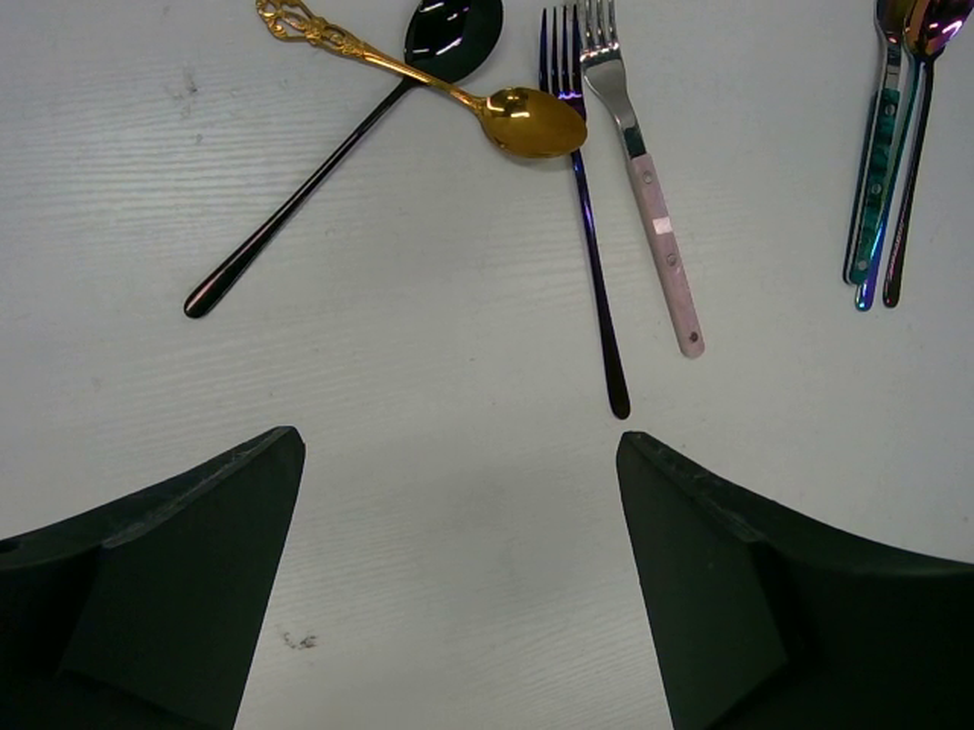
The black spoon at pixel (x=327, y=160) sideways from the fingers: how far (centimetres)? A rough figure will do.
From here, 7 centimetres to the left.
How far do the fingertips need to slide left or right to match up with the dark blue fork at pixel (x=592, y=228) (centimetres)? A rough figure will do.
6 centimetres to the right, roughly.
How far is the pink-handled fork at pixel (x=655, y=199) displaced sideways from the gripper fingers (centimetres)? A rough figure will do.
Should be 10 centimetres to the right.
How much further along its pointing direction must the tool tip go to reach the level of the dark blue fork at pixel (x=592, y=228) (centimetres)? A rough figure will do.
About 18 centimetres along the axis.
Which side would I find the gold spoon at pixel (x=443, y=84) on relative to my fingers, left or right?
Looks like left.
How far forward of the tool tip is the gold spoon at pixel (x=443, y=84), along the tool axis (centimetres)? A rough figure will do.
About 21 centimetres.
find the forward offset of the pink-handled fork at pixel (x=655, y=199) from the fingertips along the gripper's axis
Measure in centimetres. A rough figure will do.
I'd say 19 centimetres.
